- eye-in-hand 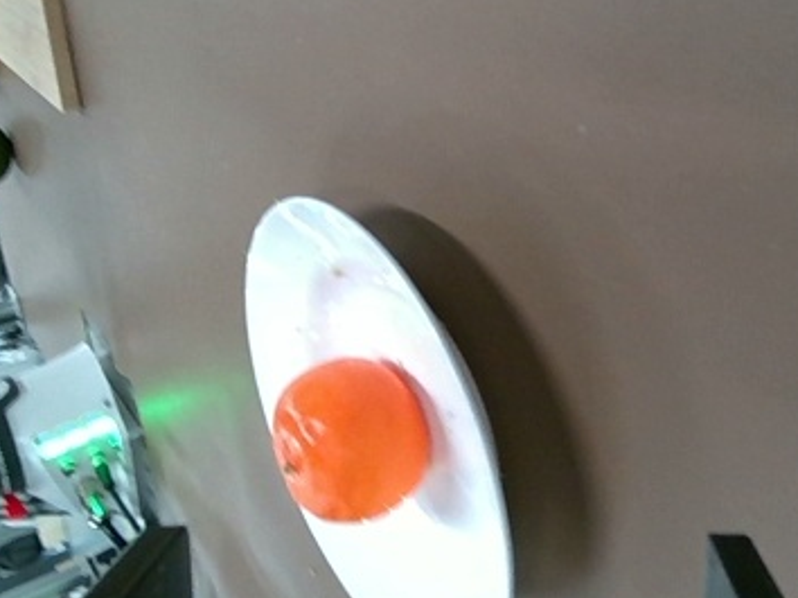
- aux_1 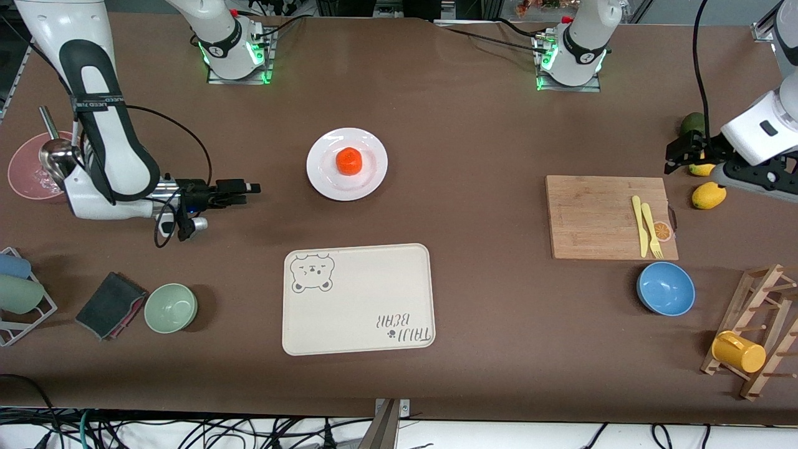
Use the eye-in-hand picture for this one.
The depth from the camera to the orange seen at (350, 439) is 37.6 cm.
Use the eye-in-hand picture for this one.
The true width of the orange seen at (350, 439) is 6.9 cm.
